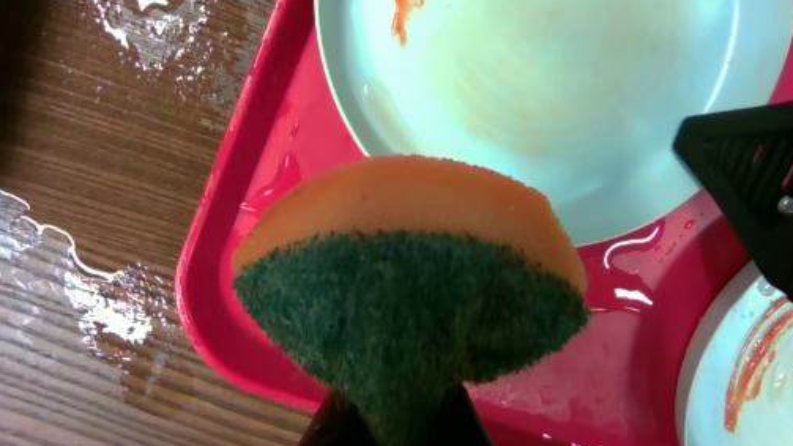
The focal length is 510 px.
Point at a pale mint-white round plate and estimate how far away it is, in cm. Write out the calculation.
Position in the image: (535, 30)
Endpoints: (328, 77), (776, 77)
Span in the image = 776 - 328 = 448 px
Real span: about 18.7 cm
Depth = focal length * real span / span in the image = 510 * 18.7 / 448 = 21.3 cm
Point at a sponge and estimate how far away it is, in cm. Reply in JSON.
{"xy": [409, 267], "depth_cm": 7.1}
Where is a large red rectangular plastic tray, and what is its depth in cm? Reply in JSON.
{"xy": [577, 415], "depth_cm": 25.2}
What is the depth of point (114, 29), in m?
0.191
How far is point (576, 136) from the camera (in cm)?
21.9
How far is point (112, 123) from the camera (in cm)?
19.9
